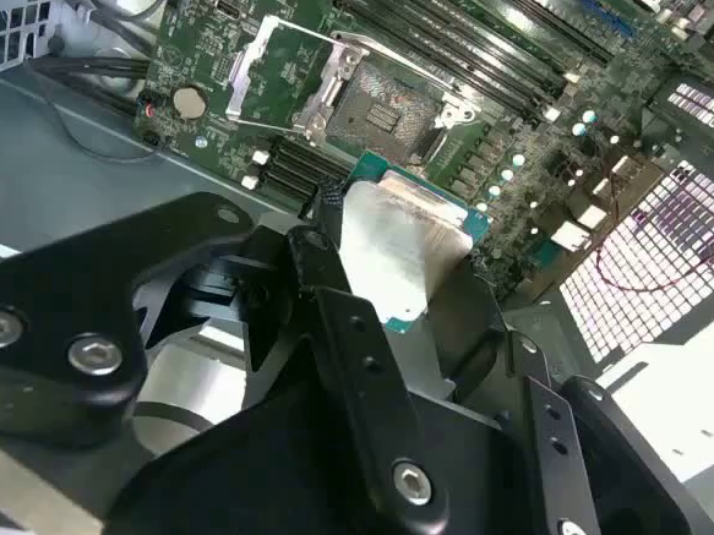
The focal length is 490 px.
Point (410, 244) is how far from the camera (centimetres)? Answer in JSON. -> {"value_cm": 14.6}
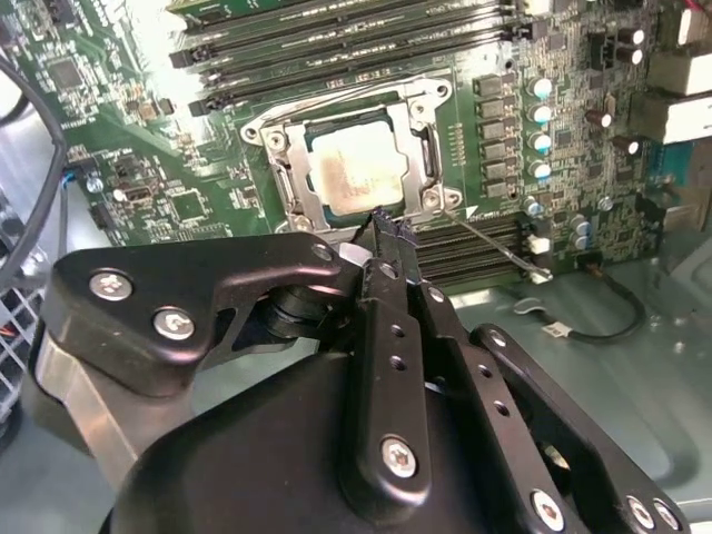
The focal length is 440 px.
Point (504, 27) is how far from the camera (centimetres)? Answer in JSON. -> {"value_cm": 19.1}
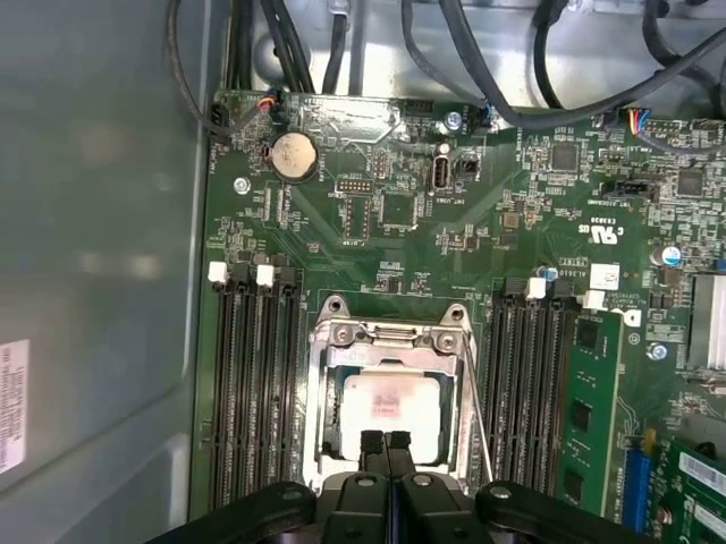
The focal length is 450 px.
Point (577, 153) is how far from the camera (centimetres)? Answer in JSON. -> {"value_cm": 20.3}
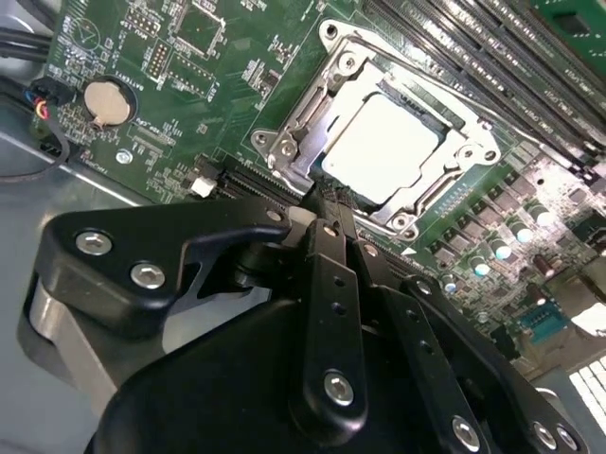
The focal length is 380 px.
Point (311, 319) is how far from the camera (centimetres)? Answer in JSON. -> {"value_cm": 7.5}
